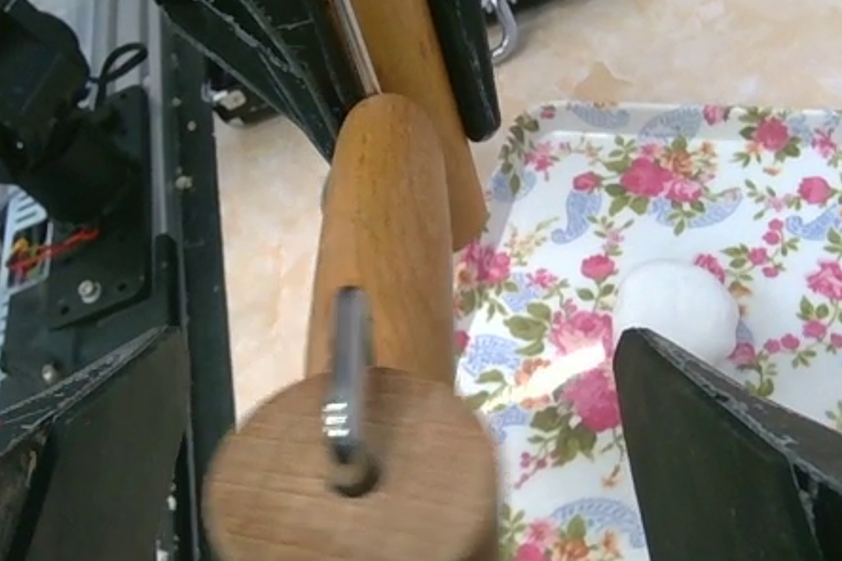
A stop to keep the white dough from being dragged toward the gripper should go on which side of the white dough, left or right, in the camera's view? Left
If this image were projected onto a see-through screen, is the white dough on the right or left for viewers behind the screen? Left
